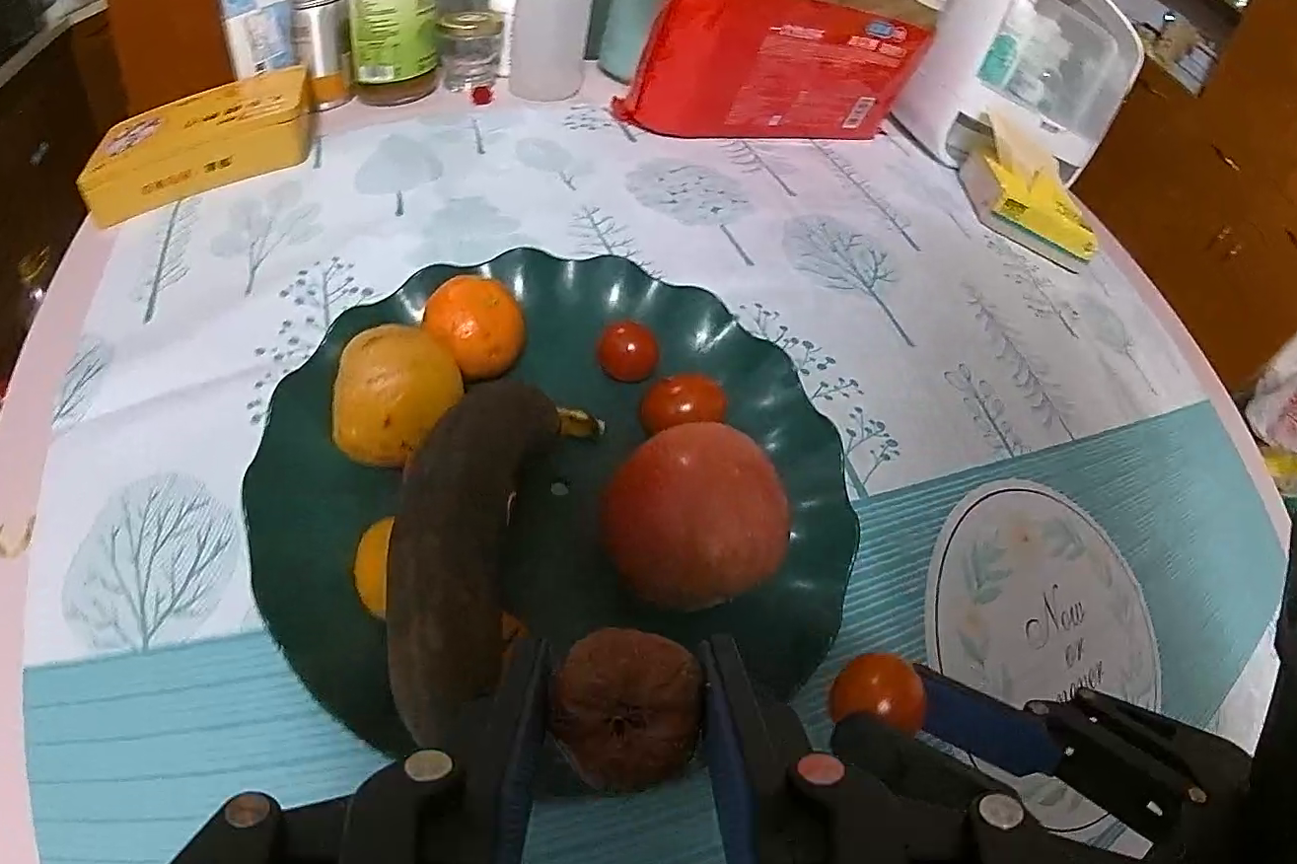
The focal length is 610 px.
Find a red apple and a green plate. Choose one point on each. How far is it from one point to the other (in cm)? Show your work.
Red apple: at (696, 506), depth ≈ 17.8 cm
Green plate: at (313, 502), depth ≈ 21.4 cm
Offset in the image plane ≈ 14.0 cm
Depth offset = 21.4 − 17.8 = 3.6 cm
Distance = √(offset in the image plane² + depth offset²) = √(14.0² + 3.6²) = 14.5 cm
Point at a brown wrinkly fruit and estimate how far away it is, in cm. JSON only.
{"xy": [625, 688], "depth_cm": 10.4}
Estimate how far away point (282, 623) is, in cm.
18.1
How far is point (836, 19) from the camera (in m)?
0.327
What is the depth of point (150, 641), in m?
0.188
